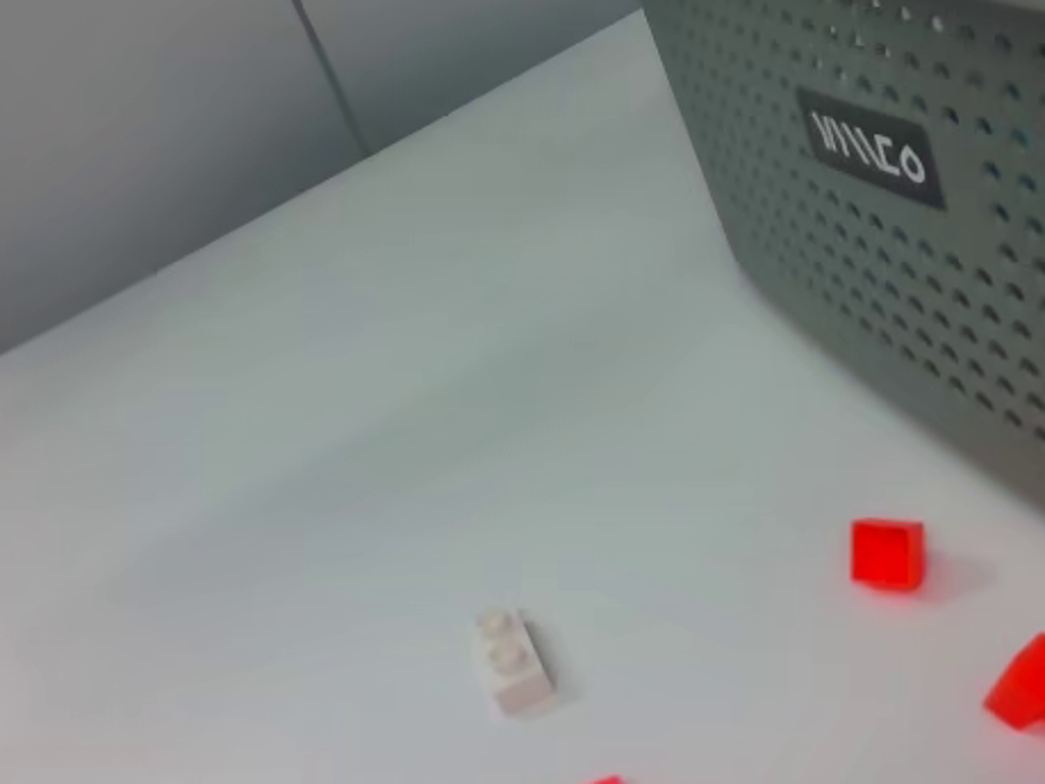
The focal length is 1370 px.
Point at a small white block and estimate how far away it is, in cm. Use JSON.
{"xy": [511, 673], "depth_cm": 38.4}
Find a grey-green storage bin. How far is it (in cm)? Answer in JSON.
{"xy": [911, 19], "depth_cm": 27.9}
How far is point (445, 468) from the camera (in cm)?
47.9
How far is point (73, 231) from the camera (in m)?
0.791
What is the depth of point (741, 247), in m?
0.464
